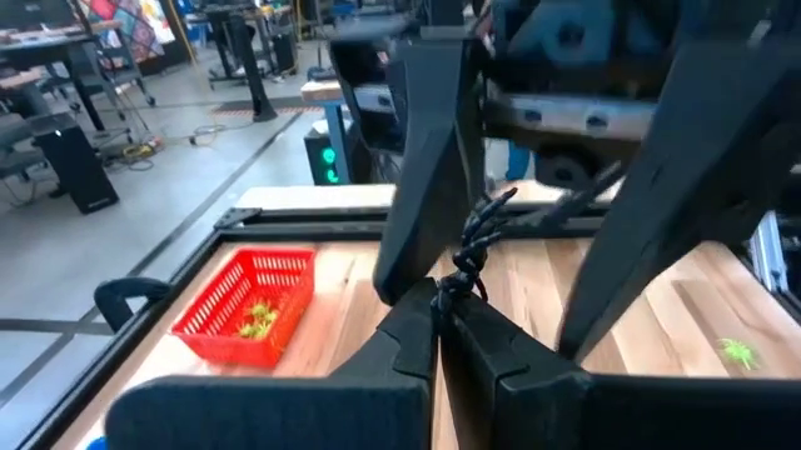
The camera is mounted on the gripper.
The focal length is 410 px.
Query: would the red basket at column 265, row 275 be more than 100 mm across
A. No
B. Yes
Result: B. Yes
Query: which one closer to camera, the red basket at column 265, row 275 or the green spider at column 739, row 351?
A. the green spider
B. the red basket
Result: A. the green spider
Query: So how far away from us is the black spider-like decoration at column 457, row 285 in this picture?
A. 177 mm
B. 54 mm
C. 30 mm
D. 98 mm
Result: D. 98 mm
